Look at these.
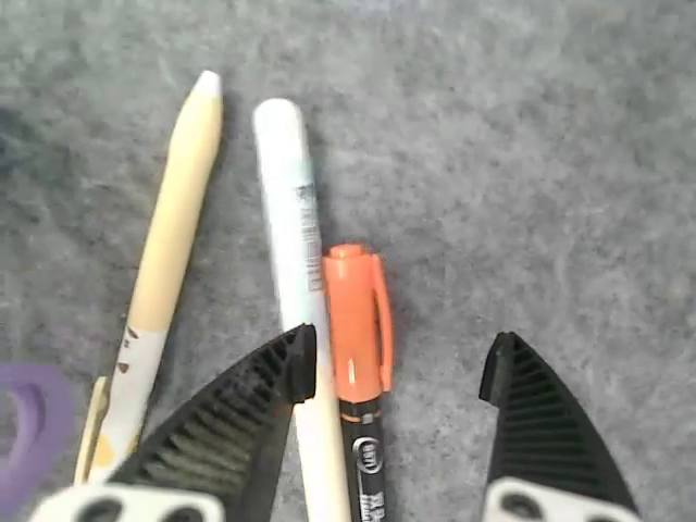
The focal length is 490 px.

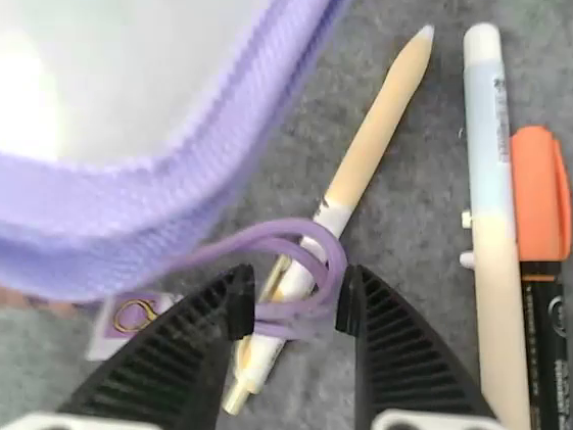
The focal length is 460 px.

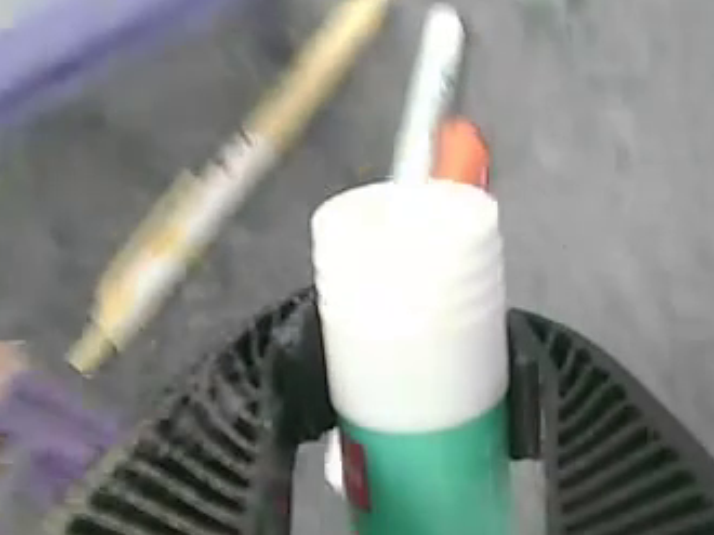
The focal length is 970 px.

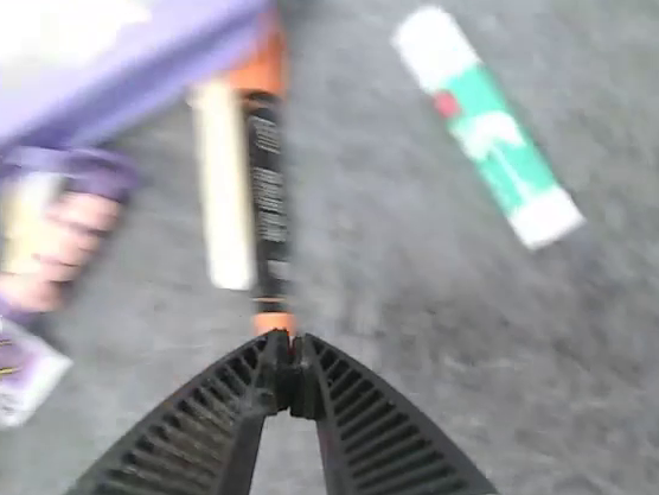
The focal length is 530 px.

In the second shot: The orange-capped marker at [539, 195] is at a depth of 137 mm.
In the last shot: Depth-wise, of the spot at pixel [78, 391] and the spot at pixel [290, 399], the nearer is the spot at pixel [290, 399].
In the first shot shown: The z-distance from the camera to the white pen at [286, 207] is 128 mm.
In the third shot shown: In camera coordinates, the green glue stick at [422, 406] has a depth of 115 mm.
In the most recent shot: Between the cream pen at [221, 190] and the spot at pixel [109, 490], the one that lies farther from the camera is the cream pen at [221, 190].
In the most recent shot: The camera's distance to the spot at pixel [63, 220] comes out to 189 mm.
